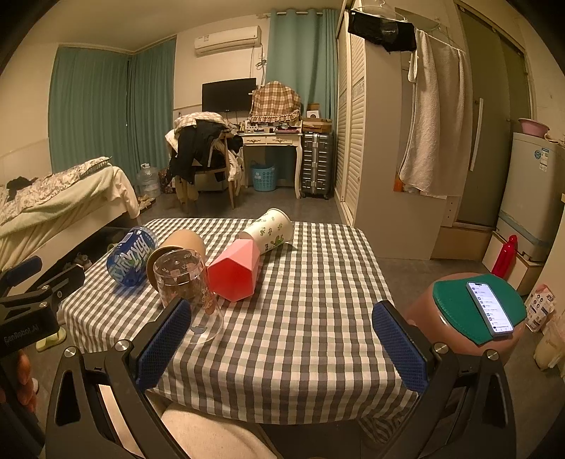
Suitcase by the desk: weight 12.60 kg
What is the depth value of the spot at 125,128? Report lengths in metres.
Maybe 2.50 meters.
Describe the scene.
A table with a black and white checked cloth stands in a lived-in bedroom, with several cup-like objects lying or standing on its left side. Behind it are a bed, a desk with a dark screen, a chair piled with clothes and a suitcase. Green curtains hang at the back, and a phone rests on a green-topped stool to the right.
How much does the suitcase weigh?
12.60 kg
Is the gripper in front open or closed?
The gripper is open.
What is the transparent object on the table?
A clear cup or glass
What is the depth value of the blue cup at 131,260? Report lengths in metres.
Looks like 0.28 meters.
